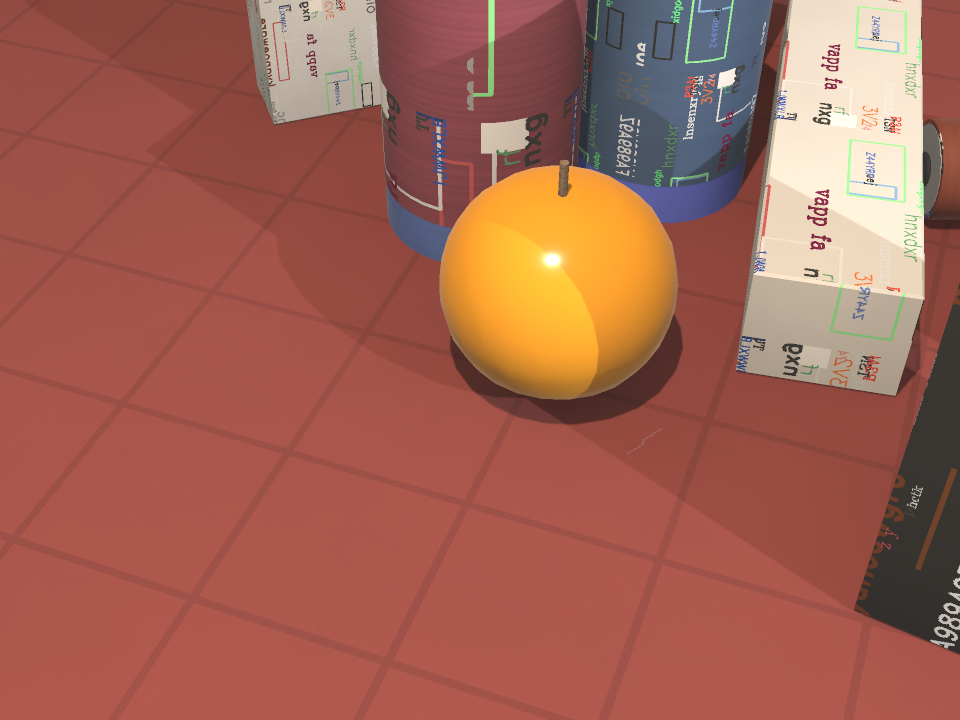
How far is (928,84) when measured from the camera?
509 millimetres

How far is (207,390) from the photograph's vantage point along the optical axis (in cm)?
38.8

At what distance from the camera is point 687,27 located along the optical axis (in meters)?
0.396

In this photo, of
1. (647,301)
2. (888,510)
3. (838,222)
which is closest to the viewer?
(888,510)

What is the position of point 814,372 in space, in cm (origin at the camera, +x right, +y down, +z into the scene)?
(9.7, 0.4, 38.6)

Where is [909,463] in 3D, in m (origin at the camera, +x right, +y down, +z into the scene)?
(0.094, 0.023, 0.292)

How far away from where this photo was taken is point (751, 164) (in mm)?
471

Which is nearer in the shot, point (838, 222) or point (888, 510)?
point (888, 510)

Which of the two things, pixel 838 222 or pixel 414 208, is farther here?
pixel 414 208

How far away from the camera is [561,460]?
14.48 inches

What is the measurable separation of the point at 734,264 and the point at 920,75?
9.1 cm

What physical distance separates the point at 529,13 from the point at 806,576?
0.555 ft

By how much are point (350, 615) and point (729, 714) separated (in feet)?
0.310

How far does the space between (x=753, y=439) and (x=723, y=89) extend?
0.114m

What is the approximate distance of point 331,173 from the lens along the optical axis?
46.6 centimetres

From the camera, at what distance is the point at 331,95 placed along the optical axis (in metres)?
0.487

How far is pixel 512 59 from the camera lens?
14.87 inches

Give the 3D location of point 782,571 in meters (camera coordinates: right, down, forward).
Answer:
(0.077, 0.054, 0.340)

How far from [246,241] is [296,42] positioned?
0.261 ft

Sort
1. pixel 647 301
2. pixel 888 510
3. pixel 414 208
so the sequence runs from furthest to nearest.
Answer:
1. pixel 414 208
2. pixel 647 301
3. pixel 888 510

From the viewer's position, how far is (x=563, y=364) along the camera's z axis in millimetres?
351

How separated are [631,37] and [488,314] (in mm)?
109
